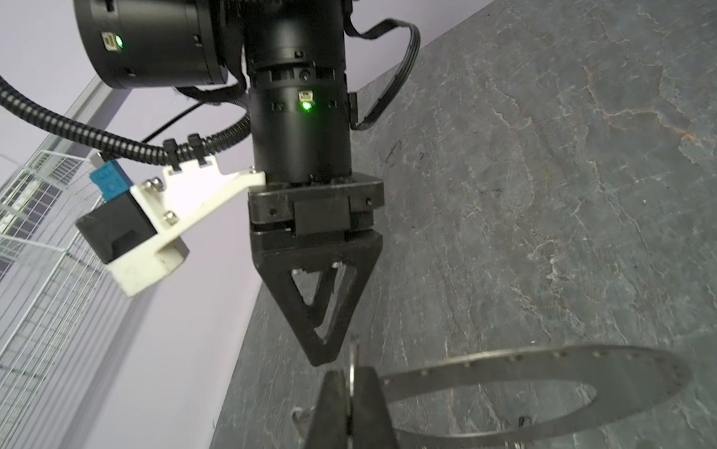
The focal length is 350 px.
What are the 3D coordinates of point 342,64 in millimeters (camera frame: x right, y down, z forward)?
(-9, -78, 177)

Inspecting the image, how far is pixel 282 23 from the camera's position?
161 mm

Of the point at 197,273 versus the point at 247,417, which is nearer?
the point at 247,417

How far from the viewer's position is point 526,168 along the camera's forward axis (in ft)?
1.257

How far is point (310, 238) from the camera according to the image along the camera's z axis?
17.2 centimetres

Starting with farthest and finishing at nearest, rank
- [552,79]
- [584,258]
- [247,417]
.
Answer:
[247,417] > [552,79] > [584,258]

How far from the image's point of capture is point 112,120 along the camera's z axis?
0.571 meters

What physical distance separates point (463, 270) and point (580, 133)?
0.173 meters

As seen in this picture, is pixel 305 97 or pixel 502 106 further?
pixel 502 106

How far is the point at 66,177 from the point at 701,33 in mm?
765

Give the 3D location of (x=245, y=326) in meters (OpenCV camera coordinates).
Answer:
(-0.209, 0.172, 0.657)

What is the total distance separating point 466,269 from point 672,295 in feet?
0.530

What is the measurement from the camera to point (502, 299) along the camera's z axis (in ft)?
1.126

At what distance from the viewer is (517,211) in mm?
370

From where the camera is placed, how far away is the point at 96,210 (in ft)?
0.539

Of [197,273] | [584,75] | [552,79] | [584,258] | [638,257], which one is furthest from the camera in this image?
[197,273]

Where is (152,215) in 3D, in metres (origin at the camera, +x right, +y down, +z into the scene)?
(-0.102, -0.005, 0.170)

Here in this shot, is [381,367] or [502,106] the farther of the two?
[502,106]

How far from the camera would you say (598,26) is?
0.396 m

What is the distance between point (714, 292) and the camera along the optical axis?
248mm

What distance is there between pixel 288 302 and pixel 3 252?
490 mm

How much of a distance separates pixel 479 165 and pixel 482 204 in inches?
2.13

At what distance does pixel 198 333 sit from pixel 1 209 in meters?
0.322
